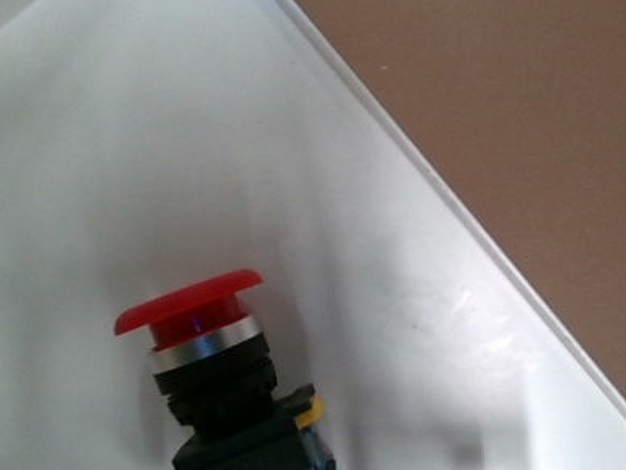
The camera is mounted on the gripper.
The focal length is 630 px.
> The drawer floor located at (50, 182) vs the red-capped button located at (234, 425): is the first one farther from the camera? Return JSON.
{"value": true}
> Need the closer of the point at (230, 153) and the point at (192, 340) to the camera. Return JSON.
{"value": "point at (192, 340)"}
> Please report the distance between the lens and the point at (47, 235). Measure in cm. Return JSON.
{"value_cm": 19.1}
